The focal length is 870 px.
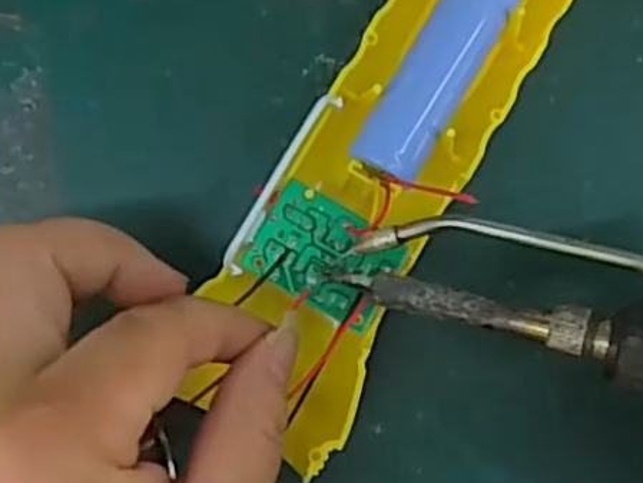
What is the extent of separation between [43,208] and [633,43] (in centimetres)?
17.1

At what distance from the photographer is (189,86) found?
9.58 inches

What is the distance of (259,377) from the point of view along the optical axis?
191mm

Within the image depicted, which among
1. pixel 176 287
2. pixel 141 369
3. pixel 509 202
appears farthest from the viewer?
pixel 509 202

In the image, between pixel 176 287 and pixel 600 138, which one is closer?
pixel 176 287

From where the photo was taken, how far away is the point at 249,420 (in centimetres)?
18.5

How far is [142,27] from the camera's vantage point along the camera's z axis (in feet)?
0.800

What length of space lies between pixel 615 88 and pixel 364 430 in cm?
12.1

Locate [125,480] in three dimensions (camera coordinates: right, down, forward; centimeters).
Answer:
(-3.4, 4.2, 15.8)

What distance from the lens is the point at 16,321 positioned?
171mm

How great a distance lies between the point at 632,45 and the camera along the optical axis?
0.793ft

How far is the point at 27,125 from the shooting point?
24.4cm

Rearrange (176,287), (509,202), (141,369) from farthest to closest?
(509,202), (176,287), (141,369)

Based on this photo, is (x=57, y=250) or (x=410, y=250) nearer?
(x=57, y=250)

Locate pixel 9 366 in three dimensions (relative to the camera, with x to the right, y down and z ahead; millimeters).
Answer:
(-56, 23, 166)

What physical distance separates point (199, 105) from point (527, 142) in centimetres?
9.2

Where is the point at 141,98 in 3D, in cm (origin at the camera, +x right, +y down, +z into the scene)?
(-4.8, -3.9, 24.3)

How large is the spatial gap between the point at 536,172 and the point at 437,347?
5.7 centimetres

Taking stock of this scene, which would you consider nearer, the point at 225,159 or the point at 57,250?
the point at 57,250

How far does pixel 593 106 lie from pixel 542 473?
106 millimetres

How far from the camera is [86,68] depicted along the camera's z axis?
24.3cm

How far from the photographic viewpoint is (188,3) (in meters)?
0.244

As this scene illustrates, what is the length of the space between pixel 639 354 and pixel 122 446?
0.334ft
